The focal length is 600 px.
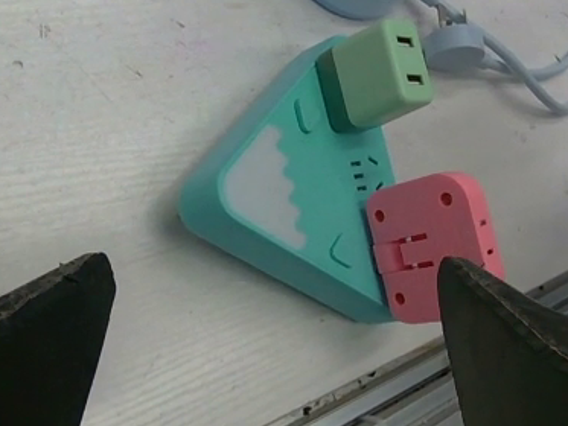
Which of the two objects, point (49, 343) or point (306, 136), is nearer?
point (49, 343)

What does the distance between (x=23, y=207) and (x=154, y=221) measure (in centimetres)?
5.6

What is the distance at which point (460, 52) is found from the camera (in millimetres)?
361

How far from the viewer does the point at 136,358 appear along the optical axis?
0.862ft

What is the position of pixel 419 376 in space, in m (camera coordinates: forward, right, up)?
(0.344, 0.078, -0.094)

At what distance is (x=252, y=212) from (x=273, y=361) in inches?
3.48

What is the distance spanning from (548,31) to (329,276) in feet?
1.032

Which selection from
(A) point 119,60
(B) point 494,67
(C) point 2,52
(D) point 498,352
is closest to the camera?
(D) point 498,352

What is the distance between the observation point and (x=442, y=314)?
0.477 feet

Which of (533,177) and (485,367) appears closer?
(485,367)

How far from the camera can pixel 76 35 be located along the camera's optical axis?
27.2 centimetres

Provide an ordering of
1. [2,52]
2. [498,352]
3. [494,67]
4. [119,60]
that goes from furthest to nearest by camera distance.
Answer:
[494,67] > [119,60] > [2,52] > [498,352]

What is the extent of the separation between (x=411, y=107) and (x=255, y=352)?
0.451ft

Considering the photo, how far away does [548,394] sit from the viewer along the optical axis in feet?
0.274

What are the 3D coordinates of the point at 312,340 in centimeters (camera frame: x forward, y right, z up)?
(30.9, 1.5, -6.5)

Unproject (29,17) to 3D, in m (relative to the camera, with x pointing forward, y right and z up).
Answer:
(0.263, -0.112, 0.086)

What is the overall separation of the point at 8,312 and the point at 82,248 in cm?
16.0

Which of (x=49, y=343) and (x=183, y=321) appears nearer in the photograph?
(x=49, y=343)

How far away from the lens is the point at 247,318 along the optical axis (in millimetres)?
292

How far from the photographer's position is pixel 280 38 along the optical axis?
1.079ft

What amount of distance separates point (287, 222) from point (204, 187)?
0.130ft

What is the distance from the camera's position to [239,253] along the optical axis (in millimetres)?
263

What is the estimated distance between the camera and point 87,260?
139mm
